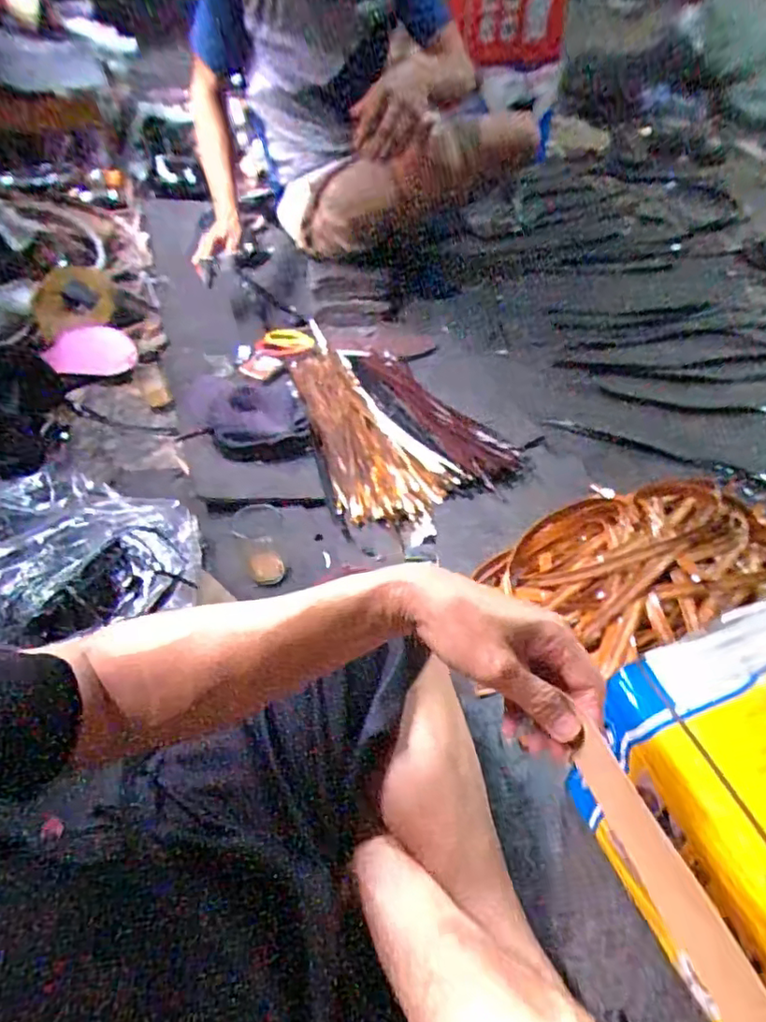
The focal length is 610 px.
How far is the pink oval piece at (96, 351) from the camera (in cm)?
120.7
